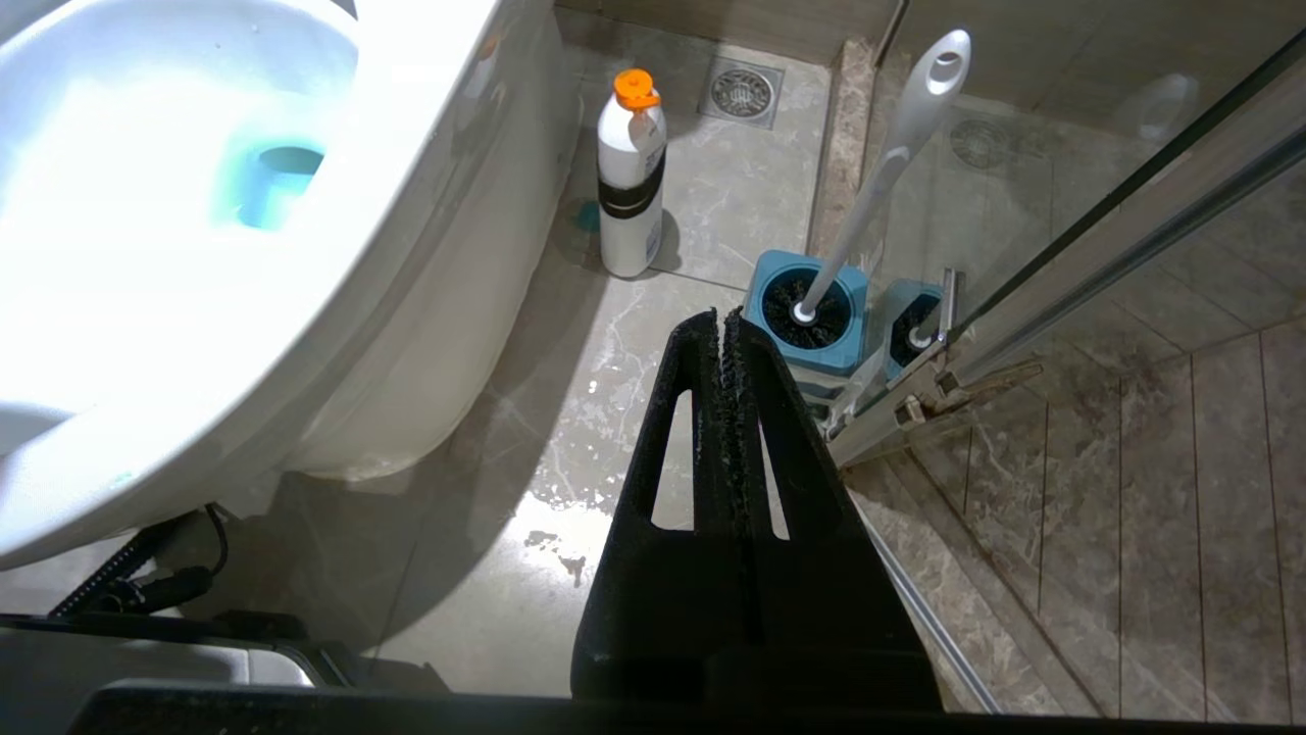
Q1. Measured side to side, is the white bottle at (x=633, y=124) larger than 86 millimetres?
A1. No.

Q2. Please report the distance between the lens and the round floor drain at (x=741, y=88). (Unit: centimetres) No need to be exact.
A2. The depth is 83 centimetres.

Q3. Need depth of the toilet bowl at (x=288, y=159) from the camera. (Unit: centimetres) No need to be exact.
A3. Maybe 53 centimetres.

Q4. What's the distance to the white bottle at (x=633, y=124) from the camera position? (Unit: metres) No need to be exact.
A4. I'd say 0.51 metres.

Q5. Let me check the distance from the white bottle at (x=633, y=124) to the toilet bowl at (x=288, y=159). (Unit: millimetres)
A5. They're about 280 millimetres apart.

